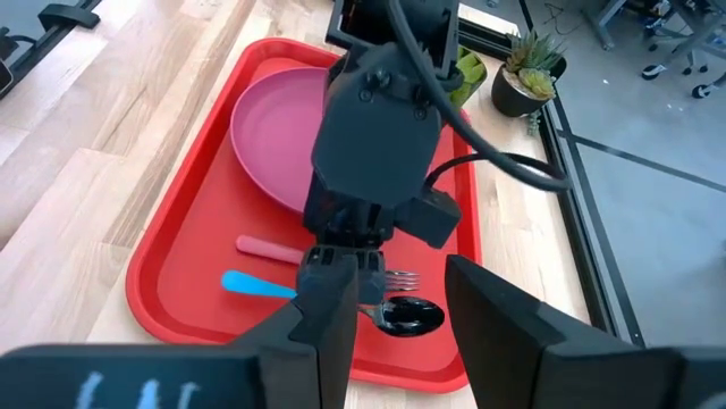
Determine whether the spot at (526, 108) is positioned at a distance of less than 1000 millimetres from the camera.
yes
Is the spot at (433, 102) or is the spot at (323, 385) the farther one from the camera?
the spot at (433, 102)
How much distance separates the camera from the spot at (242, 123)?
441 millimetres
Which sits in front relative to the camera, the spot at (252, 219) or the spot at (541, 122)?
the spot at (252, 219)
